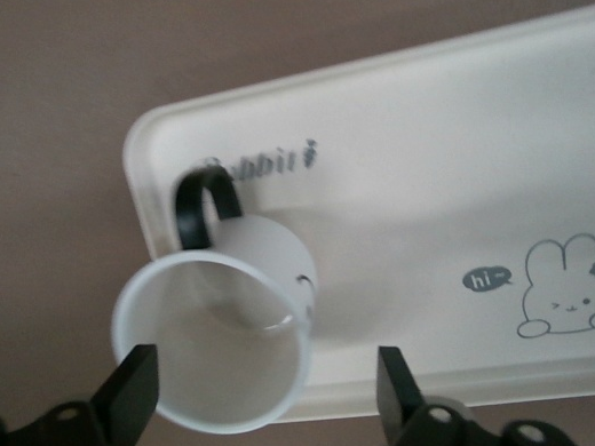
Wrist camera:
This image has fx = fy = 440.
- Is the spot at (132, 360) farther from the camera than the tray @ (438, 159)?
1. Yes 2. No
- 2
- Is the spot at (335, 309) farther from the camera than the spot at (399, 110)?
1. No 2. Yes
- 2
- What's the as-the-crow-flies distance from the spot at (366, 340) to the tray @ (438, 159)?
1. 4.9 inches 2. 2.4 inches 3. 1.2 inches
- 1
- What's the z-distance of the bear drawing @ (565, 289) from the camera?
1. 16.0 inches 2. 10.4 inches
- 2
- Say the depth of the cup @ (215, 348).
1. 10.5 inches 2. 5.8 inches
- 1
- How far apart are the cup @ (215, 348) and the bear drawing @ (565, 289) in real space, point to point?
1. 8.3 inches 2. 4.3 inches
- 1
- Is it more than 7.4 inches from the camera to the spot at (288, 177)?
1. No 2. Yes
- 2
- depth from camera for the spot at (554, 321)
1. 6.6 inches 2. 10.6 inches
- 2
